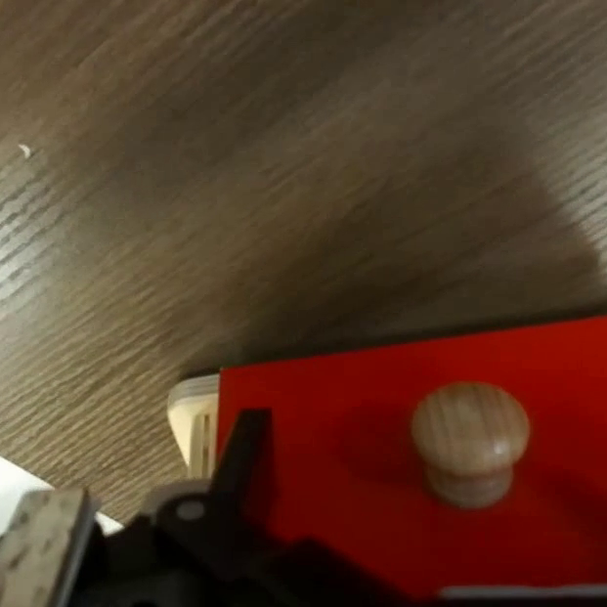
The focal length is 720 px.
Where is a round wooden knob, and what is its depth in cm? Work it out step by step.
Location: (472, 426)
Opposite edges: (470, 383), (470, 507)
Size in pixels = 507 - 383 = 124 px
Actual size ≈ 2.7 cm
Distance from the camera = focal length · actual size / size in pixels = 720 · 2.7 / 124 = 15.7 cm
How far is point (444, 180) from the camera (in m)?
0.18
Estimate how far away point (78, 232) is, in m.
0.19
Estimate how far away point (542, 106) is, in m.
0.17
